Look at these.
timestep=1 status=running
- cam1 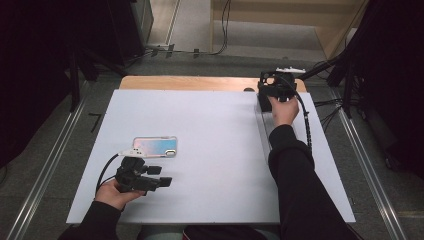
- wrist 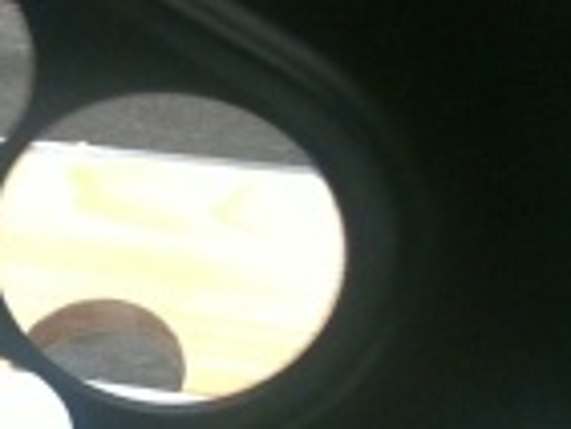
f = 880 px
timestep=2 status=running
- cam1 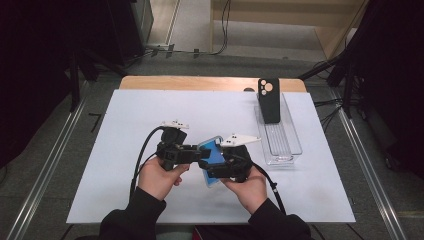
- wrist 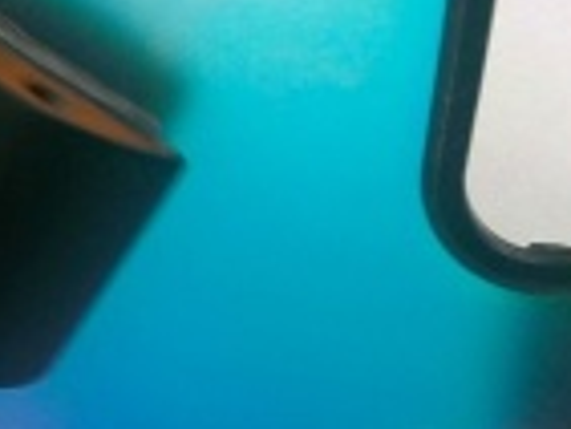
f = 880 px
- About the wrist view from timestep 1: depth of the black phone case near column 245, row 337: 25.2 centimetres
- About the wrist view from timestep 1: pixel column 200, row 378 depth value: 24.1 centimetres
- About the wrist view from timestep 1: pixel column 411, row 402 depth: 8.9 centimetres
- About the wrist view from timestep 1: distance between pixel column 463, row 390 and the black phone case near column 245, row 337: 16.7 centimetres
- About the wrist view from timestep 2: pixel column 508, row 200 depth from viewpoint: 25.6 centimetres
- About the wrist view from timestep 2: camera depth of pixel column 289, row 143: 7.2 centimetres
